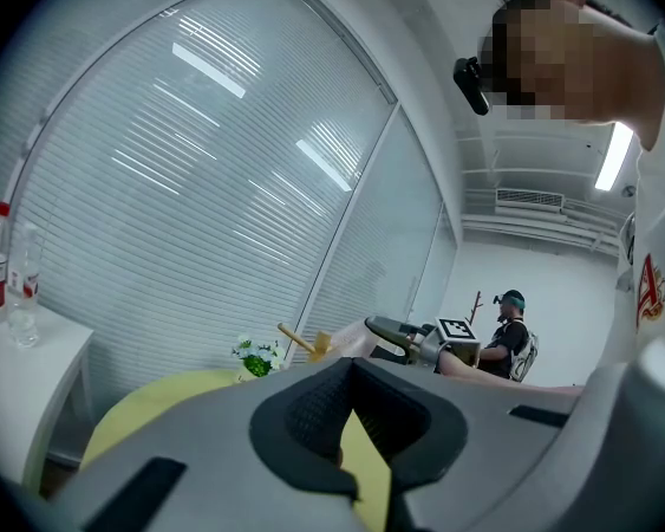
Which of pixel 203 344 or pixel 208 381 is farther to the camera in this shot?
pixel 203 344

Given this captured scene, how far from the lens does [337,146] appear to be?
0.70 meters

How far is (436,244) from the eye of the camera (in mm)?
1610

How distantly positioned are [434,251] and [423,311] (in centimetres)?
63.7

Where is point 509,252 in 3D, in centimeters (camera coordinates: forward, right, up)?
(183.5, 249.9, 22.2)

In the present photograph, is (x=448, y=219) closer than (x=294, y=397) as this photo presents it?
No

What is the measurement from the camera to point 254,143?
0.50 m

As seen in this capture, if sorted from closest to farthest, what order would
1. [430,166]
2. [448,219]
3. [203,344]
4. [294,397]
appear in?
[294,397] < [203,344] < [430,166] < [448,219]

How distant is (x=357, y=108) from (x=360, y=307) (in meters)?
1.07

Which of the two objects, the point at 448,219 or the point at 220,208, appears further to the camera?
the point at 448,219

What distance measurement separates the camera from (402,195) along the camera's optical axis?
1083 mm

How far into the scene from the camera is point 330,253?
753 millimetres

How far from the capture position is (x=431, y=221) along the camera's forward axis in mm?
1454

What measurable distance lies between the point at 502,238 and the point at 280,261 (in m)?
3.02

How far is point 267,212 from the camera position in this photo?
582mm

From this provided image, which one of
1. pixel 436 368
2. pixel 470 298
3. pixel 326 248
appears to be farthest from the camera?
pixel 470 298

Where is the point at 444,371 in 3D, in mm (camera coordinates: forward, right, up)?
(204, 160, -154)

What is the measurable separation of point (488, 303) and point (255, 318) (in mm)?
2650

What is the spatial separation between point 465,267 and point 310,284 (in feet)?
8.04

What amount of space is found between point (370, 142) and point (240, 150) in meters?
0.66

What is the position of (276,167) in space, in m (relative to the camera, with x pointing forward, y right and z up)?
(0.567, -0.195, 0.341)

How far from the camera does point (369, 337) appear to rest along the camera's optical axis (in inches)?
11.29

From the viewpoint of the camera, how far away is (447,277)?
6.811ft
